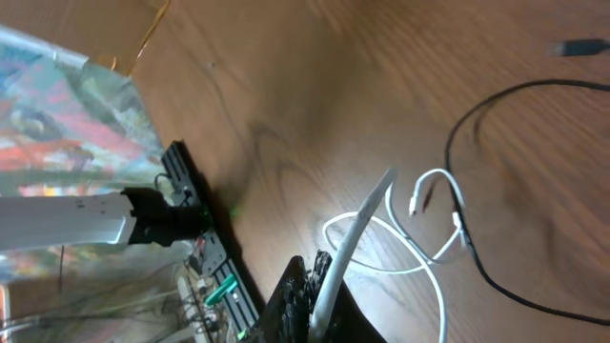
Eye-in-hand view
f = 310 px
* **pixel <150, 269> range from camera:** 1.662 metres.
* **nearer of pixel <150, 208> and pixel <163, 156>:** Pixel <150, 208>.
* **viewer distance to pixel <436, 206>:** 0.379 metres.
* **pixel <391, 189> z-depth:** 0.413 metres.
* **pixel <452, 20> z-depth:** 0.394 metres.
